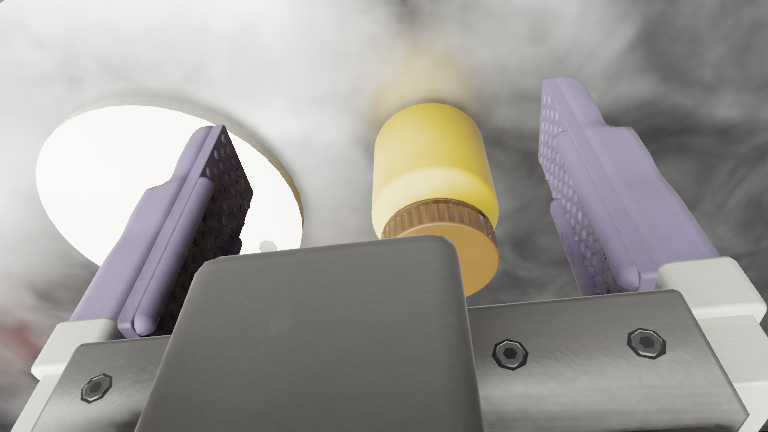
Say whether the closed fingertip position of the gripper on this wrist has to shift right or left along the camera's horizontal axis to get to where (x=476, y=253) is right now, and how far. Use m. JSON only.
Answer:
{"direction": "right", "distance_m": 0.038}

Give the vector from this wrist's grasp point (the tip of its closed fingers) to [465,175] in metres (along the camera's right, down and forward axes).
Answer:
(0.035, 0.006, 0.059)

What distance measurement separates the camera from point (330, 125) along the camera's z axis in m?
0.271

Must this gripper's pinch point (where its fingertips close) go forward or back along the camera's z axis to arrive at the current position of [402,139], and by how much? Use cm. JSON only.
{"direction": "forward", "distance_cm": 8.2}

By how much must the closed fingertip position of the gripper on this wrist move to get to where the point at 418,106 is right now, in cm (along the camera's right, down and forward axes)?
(1.7, -3.2, 9.9)

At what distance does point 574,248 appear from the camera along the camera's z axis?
4.83 inches

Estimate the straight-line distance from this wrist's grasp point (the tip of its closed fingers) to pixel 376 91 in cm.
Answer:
10.8

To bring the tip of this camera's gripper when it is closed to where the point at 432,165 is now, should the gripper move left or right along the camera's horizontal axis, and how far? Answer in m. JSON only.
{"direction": "right", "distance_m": 0.021}

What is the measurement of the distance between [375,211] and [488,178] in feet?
0.177

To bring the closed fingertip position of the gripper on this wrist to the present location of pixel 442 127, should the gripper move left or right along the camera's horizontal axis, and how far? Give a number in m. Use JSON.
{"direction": "right", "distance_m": 0.028}

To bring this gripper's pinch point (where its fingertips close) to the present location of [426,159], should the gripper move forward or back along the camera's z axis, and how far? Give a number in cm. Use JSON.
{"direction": "forward", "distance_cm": 6.4}

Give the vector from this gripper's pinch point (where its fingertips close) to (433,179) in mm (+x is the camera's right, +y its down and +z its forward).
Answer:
(21, 8, 57)

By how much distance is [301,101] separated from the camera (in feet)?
0.857

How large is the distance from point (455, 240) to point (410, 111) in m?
0.083

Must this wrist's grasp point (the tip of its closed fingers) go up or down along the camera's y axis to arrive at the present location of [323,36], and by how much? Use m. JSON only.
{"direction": "up", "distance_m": 0.062}

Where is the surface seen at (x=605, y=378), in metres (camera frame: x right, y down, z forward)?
(0.028, 0.021, 0.063)

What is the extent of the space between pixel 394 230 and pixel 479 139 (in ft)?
0.258

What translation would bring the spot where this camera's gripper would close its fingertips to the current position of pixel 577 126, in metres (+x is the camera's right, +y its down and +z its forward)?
(0.047, 0.002, -0.035)

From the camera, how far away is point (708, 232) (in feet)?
1.055

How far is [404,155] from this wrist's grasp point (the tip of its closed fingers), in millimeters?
73
